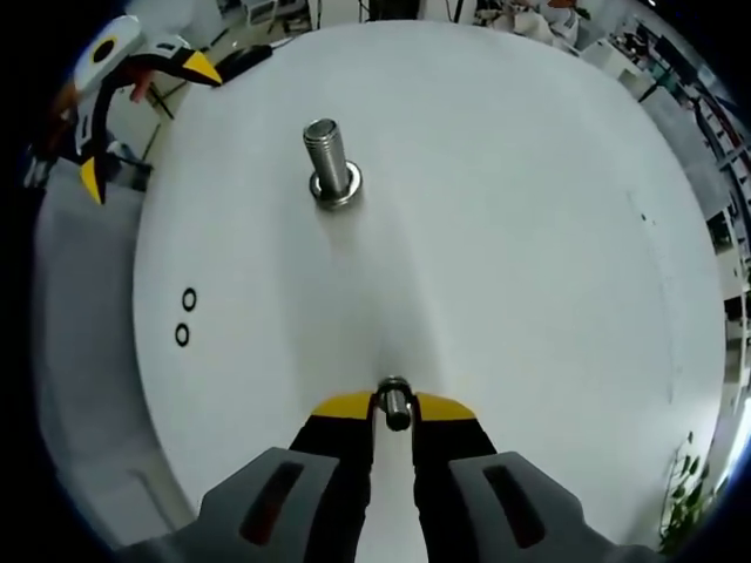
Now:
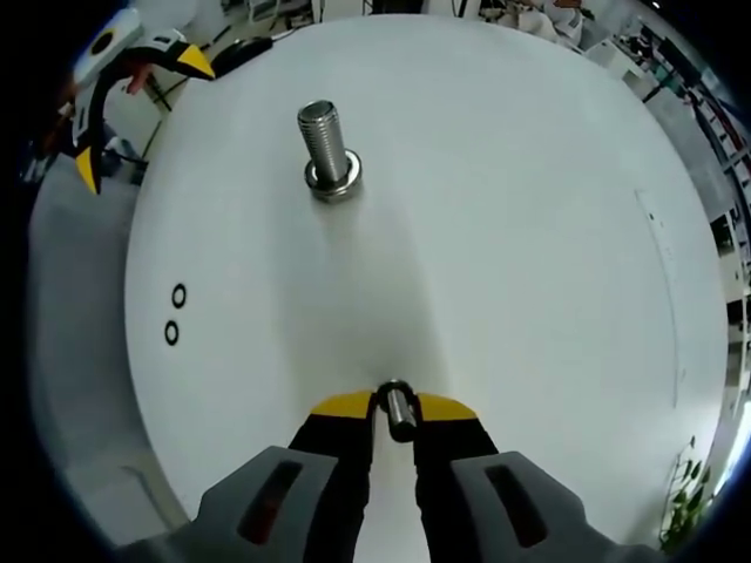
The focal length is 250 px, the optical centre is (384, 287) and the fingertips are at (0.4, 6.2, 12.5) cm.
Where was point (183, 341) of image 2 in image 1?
[193, 342]
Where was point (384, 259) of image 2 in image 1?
[383, 265]
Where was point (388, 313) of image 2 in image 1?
[388, 317]
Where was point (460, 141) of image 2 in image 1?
[457, 148]
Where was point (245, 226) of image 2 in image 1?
[252, 234]
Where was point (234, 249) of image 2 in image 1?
[241, 255]
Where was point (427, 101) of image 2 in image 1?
[425, 108]
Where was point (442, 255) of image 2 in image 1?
[439, 260]
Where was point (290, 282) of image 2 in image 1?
[295, 287]
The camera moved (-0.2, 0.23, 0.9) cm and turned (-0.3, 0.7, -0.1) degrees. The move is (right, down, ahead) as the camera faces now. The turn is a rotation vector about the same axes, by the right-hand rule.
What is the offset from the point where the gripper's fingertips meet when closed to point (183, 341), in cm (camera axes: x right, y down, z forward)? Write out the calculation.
In image 1: (193, 342)
Lens distortion: too large to triangulate
Estimated depth ≈ 13.6 cm
Right of the camera ≈ -14.7 cm
Down from the camera ≈ 4.0 cm
Offset = (right, down, depth) - fingertips = (-14.7, 4.0, 13.6) - (0.4, 6.2, 12.5) = (-15.1, -2.2, 1.1) cm
Would closing now pinch that exact spot? no
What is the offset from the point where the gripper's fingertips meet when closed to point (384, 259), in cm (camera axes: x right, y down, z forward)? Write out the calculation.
In image 1: (383, 265)
Lens distortion: small
Corrected for the turn = (383, 265) rotated by (0.3, -0.7, 0.1) degrees = (380, 264)
Parallax in y = 264 - 259 = 5 px, too small to triangulate
Estimated depth ≈ 14.7 cm
Right of the camera = (x - centre x) * depth / focal length = (384 - 384) * 14.7 / 250 = 0.0 cm
Down from the camera = (y - centre y) * depth / focal length = (259 - 287) * 14.7 / 250 = -1.6 cm
Offset = (right, down, depth) - fingertips = (0.0, -1.6, 14.7) - (0.4, 6.2, 12.5) = (-0.4, -7.8, 2.2) cm
Would closing now pinch that exact spot? no
